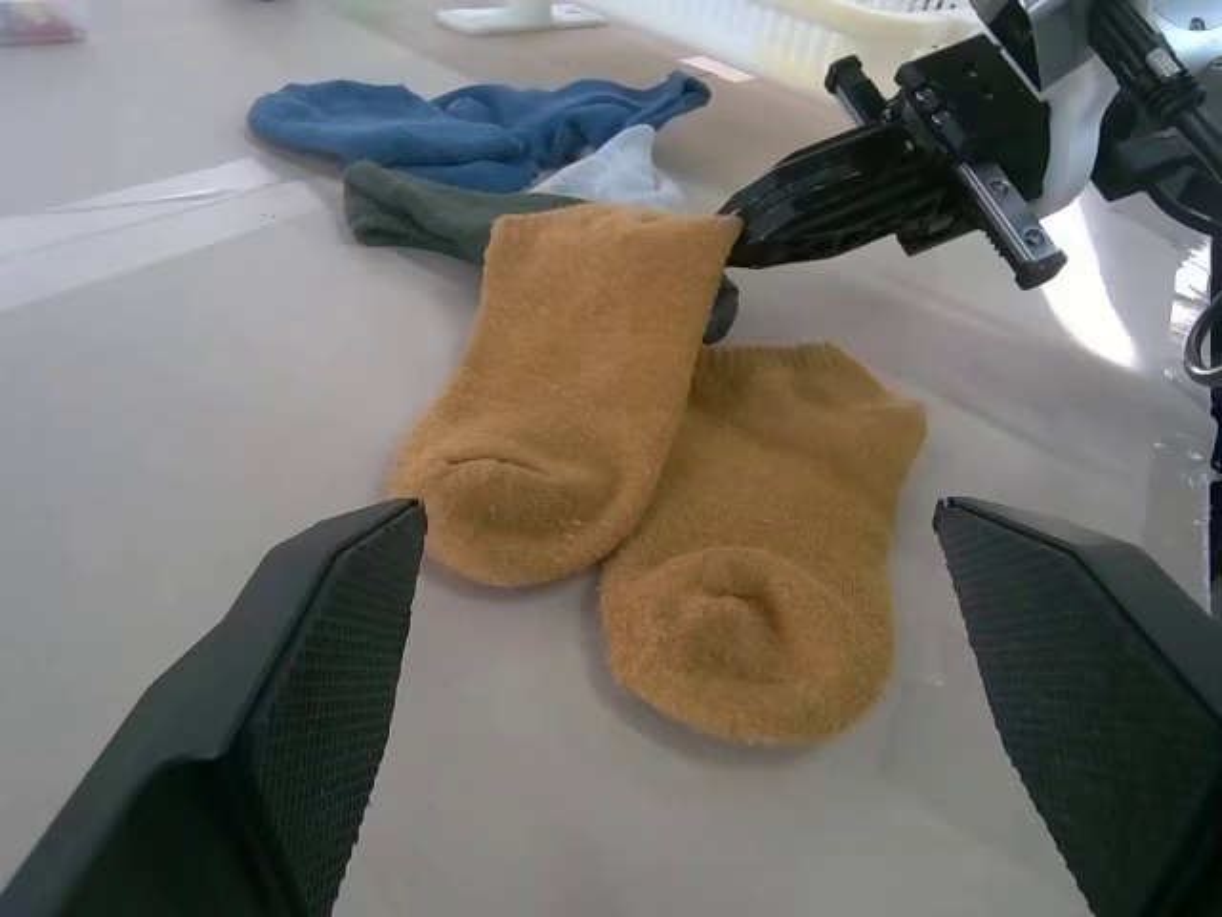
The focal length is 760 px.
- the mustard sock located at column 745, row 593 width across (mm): 70
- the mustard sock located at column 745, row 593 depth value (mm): 181
